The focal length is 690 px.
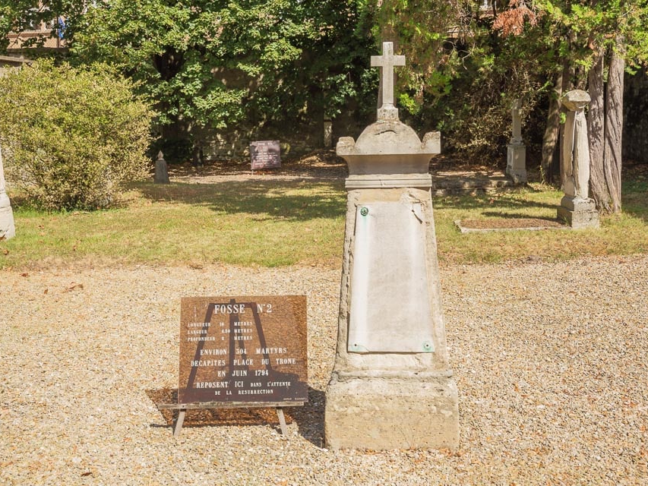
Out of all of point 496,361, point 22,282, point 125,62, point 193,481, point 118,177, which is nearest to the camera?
point 193,481

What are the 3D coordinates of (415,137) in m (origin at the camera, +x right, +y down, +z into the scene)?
(0.52, -0.60, 3.96)

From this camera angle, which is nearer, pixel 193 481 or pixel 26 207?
pixel 193 481

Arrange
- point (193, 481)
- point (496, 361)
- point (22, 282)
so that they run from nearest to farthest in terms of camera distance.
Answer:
point (193, 481) < point (496, 361) < point (22, 282)

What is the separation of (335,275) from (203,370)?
4.38 meters

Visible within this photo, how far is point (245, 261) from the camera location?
939 cm

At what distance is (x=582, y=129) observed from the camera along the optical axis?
36.0 ft

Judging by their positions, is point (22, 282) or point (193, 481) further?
point (22, 282)

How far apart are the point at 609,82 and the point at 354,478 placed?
1025 centimetres

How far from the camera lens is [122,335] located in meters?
6.55

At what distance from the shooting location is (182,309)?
450 cm

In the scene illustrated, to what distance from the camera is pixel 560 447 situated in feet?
13.7

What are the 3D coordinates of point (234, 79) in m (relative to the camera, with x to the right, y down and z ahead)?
(-3.26, -5.95, 25.05)

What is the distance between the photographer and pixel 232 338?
4.49m

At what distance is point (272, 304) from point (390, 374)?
2.94 ft

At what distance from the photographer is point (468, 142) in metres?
21.8

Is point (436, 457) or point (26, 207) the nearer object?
point (436, 457)

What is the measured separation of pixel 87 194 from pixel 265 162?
9359 millimetres

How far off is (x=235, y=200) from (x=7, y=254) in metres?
6.23

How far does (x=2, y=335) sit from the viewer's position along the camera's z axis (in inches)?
261

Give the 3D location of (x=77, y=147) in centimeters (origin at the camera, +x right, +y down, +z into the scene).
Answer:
(-474, -184, 1322)

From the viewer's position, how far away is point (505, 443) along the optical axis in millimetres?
4244

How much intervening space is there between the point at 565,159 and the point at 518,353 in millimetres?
6446
